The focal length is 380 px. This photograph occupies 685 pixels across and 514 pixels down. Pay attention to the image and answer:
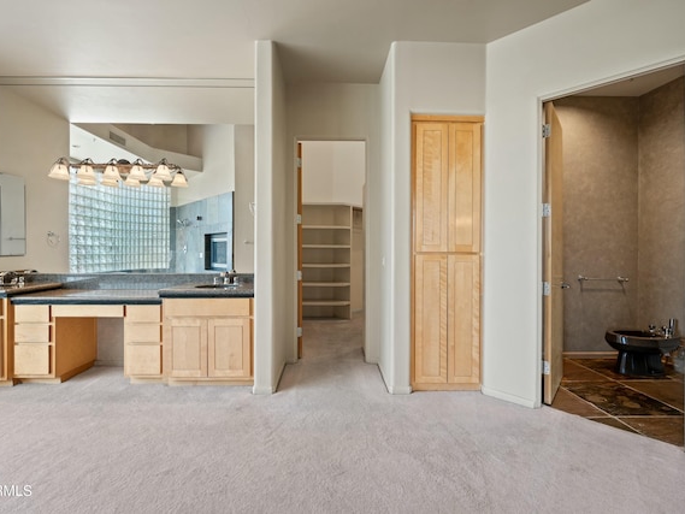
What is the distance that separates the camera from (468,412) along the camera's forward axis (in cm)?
282

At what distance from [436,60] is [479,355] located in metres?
2.48

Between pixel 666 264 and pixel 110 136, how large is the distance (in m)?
5.70

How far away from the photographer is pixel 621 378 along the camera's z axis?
3.64 m

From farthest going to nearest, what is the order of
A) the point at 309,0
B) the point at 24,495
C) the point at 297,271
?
the point at 297,271
the point at 309,0
the point at 24,495

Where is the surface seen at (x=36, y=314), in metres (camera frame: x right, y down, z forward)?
(-2.59, 0.49, 3.15)

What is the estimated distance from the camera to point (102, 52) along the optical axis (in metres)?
3.21

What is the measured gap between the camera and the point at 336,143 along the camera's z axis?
6.74 metres

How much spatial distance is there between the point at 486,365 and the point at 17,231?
4.57 metres

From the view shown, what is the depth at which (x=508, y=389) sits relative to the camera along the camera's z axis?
3.05 m

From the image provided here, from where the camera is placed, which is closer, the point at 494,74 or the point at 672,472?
the point at 672,472

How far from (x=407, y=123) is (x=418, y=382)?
85.0 inches

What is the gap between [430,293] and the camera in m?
3.23

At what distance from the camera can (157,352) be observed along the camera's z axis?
3.21m

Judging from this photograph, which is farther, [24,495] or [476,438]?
[476,438]

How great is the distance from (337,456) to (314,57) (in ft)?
10.4

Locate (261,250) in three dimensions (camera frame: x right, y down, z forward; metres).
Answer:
(-0.67, -0.05, 3.12)

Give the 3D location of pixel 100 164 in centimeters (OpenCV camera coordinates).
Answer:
(-240, -92, 370)

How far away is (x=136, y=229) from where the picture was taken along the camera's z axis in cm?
368

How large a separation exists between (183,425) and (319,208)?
176 inches

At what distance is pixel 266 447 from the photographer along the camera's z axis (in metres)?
2.26

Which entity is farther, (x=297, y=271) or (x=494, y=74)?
(x=297, y=271)

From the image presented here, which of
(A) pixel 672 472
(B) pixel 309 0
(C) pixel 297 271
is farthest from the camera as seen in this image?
(C) pixel 297 271
